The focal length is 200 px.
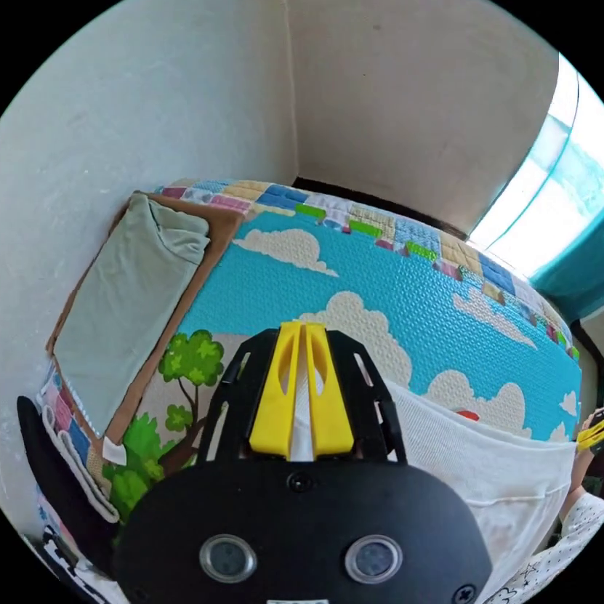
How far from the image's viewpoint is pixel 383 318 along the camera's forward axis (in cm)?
21.0

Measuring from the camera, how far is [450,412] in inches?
6.18

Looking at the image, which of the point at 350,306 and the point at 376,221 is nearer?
the point at 350,306

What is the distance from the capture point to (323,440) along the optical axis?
58mm

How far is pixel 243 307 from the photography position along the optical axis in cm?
22.9

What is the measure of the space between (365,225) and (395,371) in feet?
0.657

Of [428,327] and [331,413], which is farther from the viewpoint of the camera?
[428,327]

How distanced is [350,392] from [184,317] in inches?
8.94

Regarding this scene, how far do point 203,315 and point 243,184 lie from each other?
0.869 feet

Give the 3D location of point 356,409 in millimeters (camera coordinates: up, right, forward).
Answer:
(-39, 20, 67)

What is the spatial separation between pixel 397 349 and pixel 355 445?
0.520 feet

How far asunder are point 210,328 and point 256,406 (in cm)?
17.5

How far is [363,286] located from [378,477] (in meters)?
0.207

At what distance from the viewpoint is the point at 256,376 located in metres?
0.082

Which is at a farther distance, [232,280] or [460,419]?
[232,280]

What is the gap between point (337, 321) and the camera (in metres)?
0.213

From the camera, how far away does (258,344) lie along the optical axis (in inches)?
3.91

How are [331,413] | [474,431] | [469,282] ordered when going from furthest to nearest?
[469,282] > [474,431] > [331,413]

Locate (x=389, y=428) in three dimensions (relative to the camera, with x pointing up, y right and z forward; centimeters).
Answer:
(-4.5, 3.1, 6.0)

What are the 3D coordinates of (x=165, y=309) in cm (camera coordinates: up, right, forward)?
(-0.6, -17.6, 23.0)

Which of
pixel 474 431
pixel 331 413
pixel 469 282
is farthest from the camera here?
pixel 469 282

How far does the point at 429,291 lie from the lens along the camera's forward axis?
22.3 centimetres

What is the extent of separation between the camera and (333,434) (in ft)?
0.195
